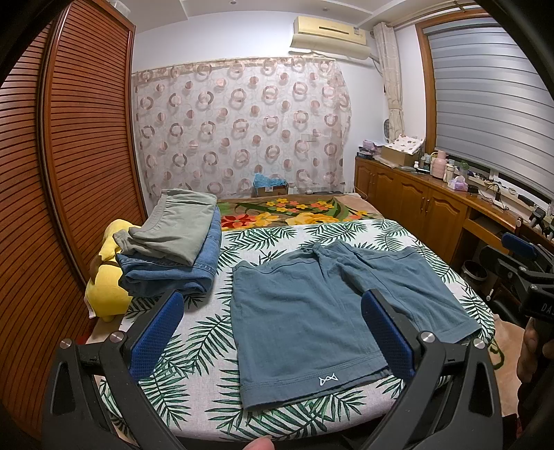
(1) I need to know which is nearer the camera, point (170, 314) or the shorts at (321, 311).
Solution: Point (170, 314), by the look of it.
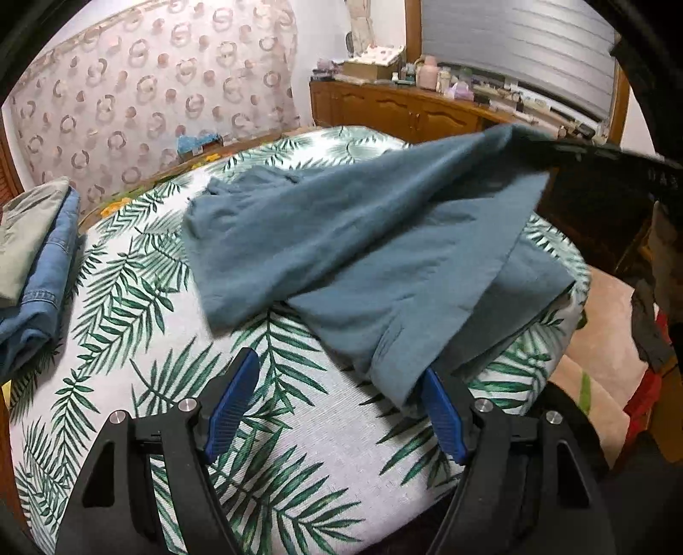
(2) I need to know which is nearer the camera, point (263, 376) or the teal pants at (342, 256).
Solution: Point (263, 376), by the look of it.
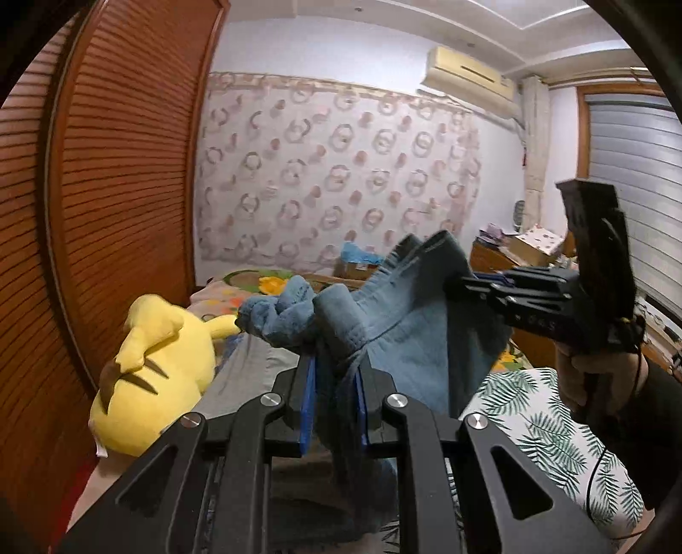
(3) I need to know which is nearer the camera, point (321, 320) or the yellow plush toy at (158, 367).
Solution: Point (321, 320), by the look of it.
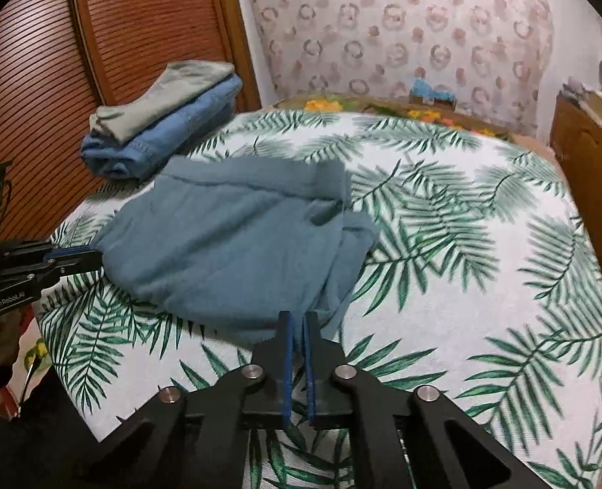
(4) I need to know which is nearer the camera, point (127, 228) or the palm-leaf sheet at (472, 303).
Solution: The palm-leaf sheet at (472, 303), by the look of it.
